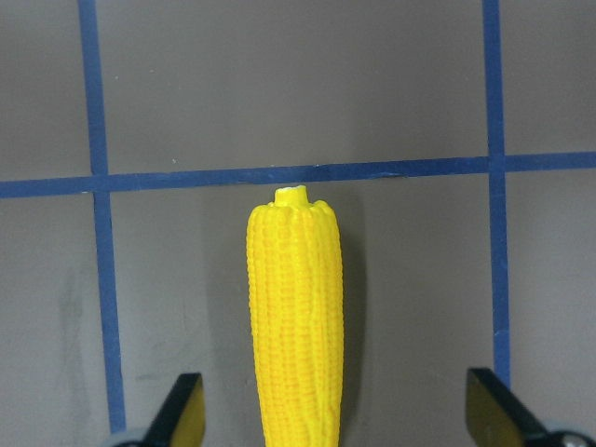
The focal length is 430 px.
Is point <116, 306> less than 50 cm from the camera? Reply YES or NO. YES
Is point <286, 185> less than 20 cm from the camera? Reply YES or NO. NO
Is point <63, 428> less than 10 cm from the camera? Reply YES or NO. NO
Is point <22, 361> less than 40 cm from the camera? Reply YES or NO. YES
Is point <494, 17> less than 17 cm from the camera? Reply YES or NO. NO
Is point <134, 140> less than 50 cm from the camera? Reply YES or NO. YES
